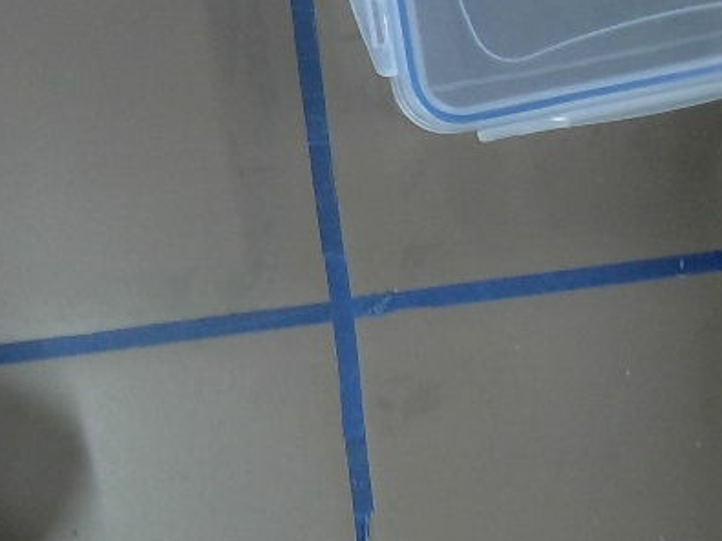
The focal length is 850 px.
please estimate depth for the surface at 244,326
About 39.3cm
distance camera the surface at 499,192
About 39.5cm
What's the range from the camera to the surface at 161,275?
About 38.7cm
